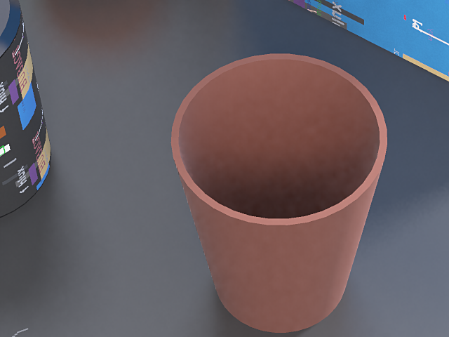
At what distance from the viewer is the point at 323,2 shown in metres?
0.761

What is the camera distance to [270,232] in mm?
574

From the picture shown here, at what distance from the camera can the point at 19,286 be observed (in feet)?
2.231

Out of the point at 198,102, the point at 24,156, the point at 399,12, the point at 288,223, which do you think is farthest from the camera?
the point at 399,12

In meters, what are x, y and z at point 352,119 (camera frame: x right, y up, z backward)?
(0.054, 0.021, -0.621)

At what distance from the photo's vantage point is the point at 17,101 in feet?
2.142

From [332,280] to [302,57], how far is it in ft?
0.315

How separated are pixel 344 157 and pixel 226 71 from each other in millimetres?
67

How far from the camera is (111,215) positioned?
0.702 metres

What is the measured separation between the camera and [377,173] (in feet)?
1.907

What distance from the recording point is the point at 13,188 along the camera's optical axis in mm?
688

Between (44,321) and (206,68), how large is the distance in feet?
0.539

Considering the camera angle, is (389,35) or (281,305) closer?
(281,305)

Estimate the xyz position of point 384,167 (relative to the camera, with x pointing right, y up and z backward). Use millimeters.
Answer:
(77, 1, -713)

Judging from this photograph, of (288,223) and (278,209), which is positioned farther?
(278,209)

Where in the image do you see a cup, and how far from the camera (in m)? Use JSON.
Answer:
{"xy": [279, 168], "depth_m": 0.666}

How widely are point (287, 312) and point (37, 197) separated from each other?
144 mm

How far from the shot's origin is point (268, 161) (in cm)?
66.2
